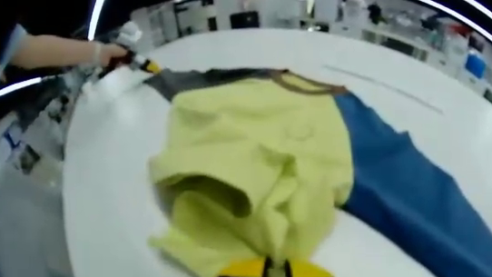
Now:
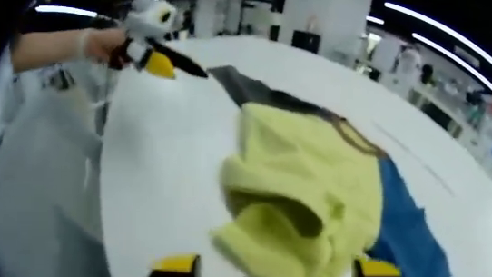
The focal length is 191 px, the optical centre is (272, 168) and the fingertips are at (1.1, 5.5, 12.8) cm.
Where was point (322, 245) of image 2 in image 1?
[267, 220]
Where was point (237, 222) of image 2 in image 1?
[172, 221]
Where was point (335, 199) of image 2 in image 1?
[280, 155]
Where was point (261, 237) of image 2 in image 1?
[200, 230]
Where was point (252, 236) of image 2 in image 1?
[189, 232]
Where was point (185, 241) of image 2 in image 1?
[130, 257]
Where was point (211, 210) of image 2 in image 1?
[147, 216]
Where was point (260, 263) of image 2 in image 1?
[203, 261]
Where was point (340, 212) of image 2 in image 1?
[291, 168]
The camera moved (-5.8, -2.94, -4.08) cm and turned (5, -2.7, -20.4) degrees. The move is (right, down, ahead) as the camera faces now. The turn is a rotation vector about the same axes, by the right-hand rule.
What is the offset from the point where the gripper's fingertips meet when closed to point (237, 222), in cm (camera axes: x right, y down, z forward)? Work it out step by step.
In image 1: (172, 221)
Lens distortion: too large to triangulate
Depth by eye ≈ 18.7 cm
Right of the camera ≈ -3.6 cm
Down from the camera ≈ 5.5 cm
Offset = (right, down, depth) − fingertips = (-3.6, 5.5, 18.7) − (1.1, 5.5, 12.8) = (-4.7, 0.0, 5.9) cm
Would the fingertips close on that exact spot? no
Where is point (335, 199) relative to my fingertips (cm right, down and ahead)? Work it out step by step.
In image 1: (280, 155)
Lens distortion: small
Corrected for the turn = (280, 155) rotated by (-5, 2.7, 20.4) degrees = (290, 177)
Disparity in x = 290 − 335 = -45 px
Pixels from centre = 290 − 272 = 18 px
Depth = (focal length × move right − pixels from centre × move ahead) / disparity = (191 × (-5.8) − 18 × (-4.08)) / (-45) = (-1107.8 − (-73.44)) / (-45) = -1034.36 / (-45) = 23.0 cm
Right of the camera ≈ 8.0 cm
Down from the camera ≈ 3.9 cm
Offset = (right, down, depth) − fingertips = (8.0, 3.9, 23.0) − (1.1, 5.5, 12.8) = (6.9, -1.6, 10.2) cm
Would the fingertips close on that exact spot? no
